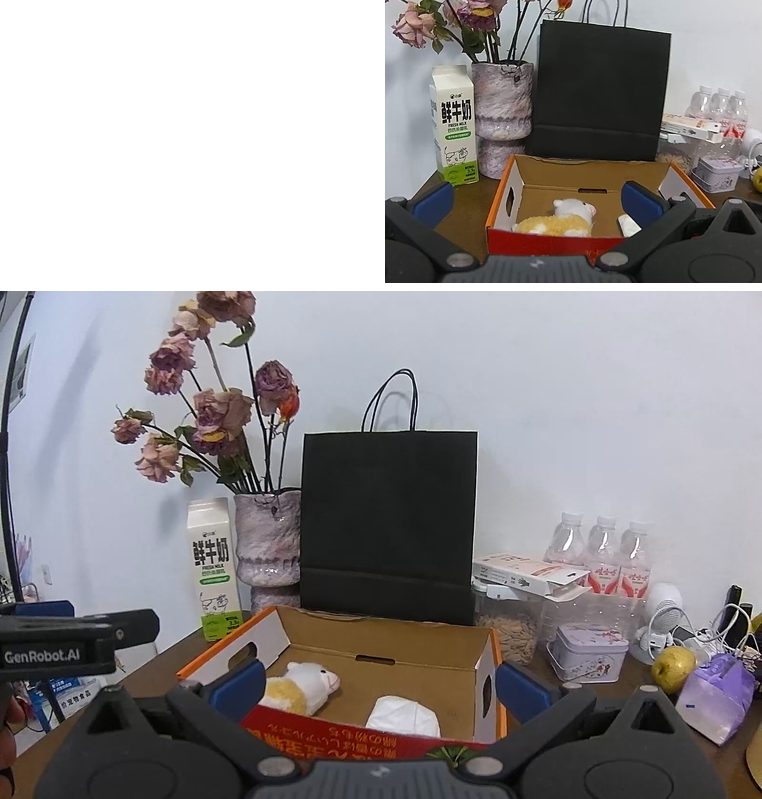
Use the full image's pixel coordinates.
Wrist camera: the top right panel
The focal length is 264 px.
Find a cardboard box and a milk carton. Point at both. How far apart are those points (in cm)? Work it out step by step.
Cardboard box: at (596, 194), depth ≈ 49.6 cm
Milk carton: at (453, 127), depth ≈ 46.7 cm
Offset across the image ≈ 30.0 cm
Depth offset = 49.6 - 46.7 = 2.9 cm
Distance = √(offset across the image² + depth offset²) = √(30.0² + 2.9²) = 30.1 cm
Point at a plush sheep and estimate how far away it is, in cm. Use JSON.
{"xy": [561, 220], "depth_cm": 32.7}
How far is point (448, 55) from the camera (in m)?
0.594
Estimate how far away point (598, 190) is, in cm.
50.7
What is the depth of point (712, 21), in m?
0.522
